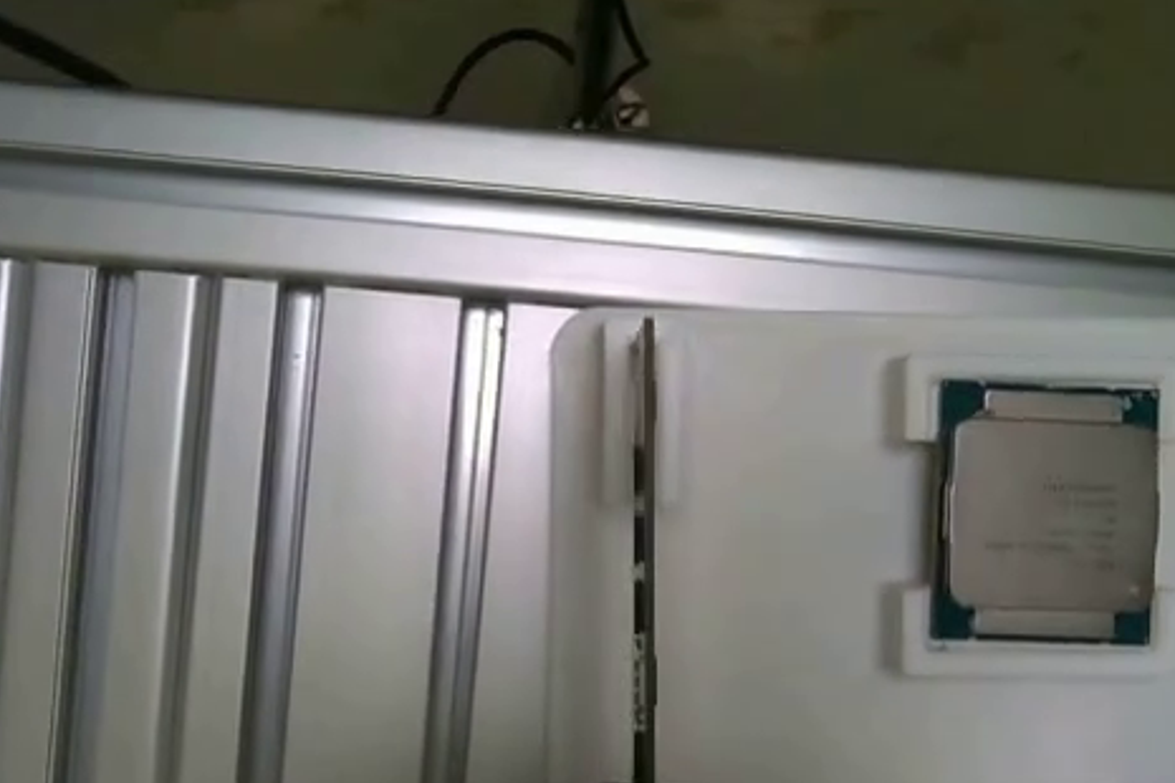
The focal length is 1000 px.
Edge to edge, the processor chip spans 4 cm.
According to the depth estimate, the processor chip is 20 cm from the camera.
